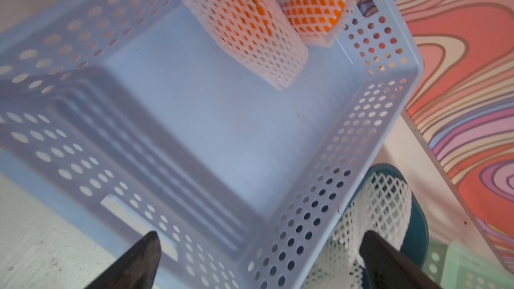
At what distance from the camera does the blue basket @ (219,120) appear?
0.23 metres
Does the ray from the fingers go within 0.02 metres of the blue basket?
no
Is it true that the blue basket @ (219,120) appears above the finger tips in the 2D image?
yes
